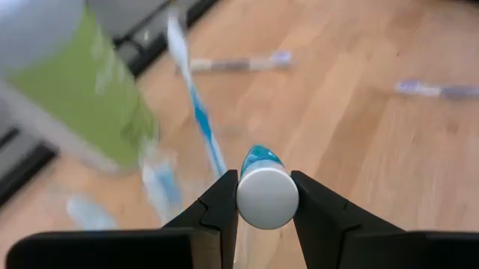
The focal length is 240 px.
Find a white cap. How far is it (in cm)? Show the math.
Pixel: (266, 193)
Endpoints: (267, 167), (267, 229)
Size in pixels = 229 − 167 = 62 px
True size ≈ 2.2 cm
Depth = focal length × true size ÷ size in pixels = 240 × 2.2 ÷ 62 = 8.5 cm
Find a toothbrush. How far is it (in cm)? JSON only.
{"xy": [175, 37], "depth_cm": 20.0}
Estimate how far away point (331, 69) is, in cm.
37.9
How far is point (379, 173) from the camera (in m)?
0.298
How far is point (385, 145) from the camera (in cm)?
31.5
